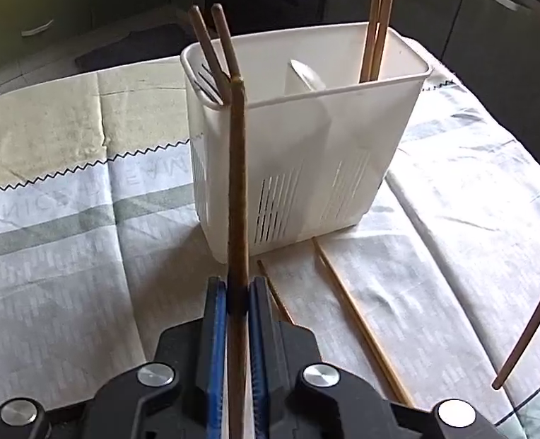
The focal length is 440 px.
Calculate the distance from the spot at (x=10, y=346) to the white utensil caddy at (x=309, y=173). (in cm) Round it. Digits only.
25
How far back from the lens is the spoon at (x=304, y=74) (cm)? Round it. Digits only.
27
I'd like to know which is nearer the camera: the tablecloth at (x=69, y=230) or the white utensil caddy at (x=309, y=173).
white utensil caddy
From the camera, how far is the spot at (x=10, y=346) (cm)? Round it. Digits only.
27
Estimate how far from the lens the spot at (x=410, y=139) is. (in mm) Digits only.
437
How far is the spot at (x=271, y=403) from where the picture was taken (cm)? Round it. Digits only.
8
